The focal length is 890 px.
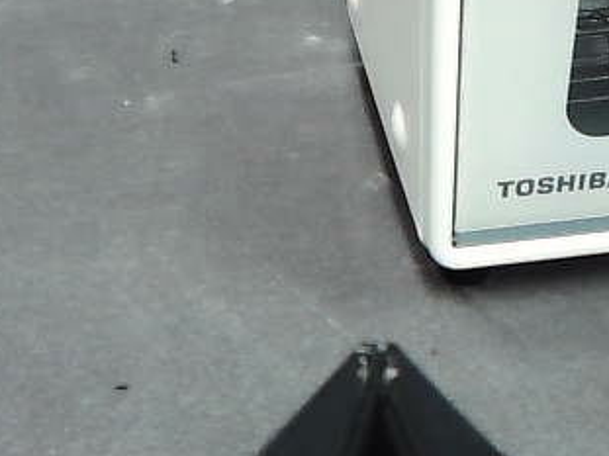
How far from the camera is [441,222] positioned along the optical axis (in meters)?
0.274

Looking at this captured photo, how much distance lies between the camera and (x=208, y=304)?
1.027 ft

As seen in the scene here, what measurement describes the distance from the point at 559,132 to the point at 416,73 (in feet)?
0.151

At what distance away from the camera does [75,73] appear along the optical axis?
46.1cm

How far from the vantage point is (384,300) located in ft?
1.012

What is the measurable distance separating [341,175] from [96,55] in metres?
0.177

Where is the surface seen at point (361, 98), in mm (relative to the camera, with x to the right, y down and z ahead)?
(27, -62, 422)

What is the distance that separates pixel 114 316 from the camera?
312 millimetres

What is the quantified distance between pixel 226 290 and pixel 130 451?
71 millimetres

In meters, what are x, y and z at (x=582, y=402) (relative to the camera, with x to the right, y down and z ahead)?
(0.084, 0.053, 0.266)

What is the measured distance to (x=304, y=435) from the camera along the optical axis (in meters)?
0.101

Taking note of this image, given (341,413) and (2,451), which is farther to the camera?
(2,451)

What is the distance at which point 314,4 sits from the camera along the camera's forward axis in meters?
0.515

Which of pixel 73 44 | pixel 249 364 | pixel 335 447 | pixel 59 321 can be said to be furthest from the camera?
pixel 73 44

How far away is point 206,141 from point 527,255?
17.2 cm

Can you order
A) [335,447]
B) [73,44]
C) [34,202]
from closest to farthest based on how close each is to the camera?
[335,447] → [34,202] → [73,44]

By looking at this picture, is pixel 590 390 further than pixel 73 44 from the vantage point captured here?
No

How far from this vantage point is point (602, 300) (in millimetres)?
300

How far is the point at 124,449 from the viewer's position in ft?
0.873

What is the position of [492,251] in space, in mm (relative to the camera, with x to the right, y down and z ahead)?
(59, 7, 277)

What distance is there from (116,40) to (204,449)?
289 mm

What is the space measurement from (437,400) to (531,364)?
183 millimetres

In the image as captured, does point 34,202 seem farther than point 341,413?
Yes
